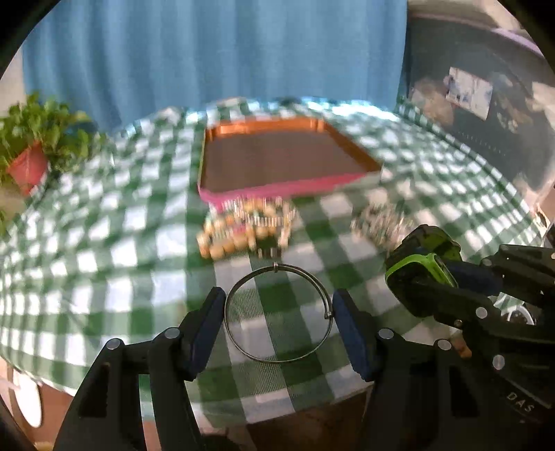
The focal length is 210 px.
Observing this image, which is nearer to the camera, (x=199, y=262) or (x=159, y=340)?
(x=159, y=340)

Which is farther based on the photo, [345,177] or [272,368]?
[345,177]

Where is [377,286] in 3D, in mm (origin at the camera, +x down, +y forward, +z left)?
(45, 168, -86)

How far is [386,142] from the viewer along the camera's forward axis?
0.376m

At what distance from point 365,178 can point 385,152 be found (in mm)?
155

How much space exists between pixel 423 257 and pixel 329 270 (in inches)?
3.60

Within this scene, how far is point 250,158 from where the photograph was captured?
1.034 ft

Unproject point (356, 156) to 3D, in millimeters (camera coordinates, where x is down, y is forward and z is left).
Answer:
(-130, 320, -130)

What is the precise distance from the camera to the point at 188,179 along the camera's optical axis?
0.263 meters

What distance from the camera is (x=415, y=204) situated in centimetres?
23.9

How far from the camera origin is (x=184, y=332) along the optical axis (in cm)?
7.3

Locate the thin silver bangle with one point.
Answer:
(278, 312)

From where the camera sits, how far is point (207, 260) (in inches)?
7.23

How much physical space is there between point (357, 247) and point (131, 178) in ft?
1.102

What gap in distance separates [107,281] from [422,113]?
0.847 metres

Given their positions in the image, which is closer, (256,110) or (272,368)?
(272,368)

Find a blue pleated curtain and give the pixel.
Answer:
[208,52]

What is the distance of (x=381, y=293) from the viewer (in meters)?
0.163

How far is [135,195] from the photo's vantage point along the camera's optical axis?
0.247 m
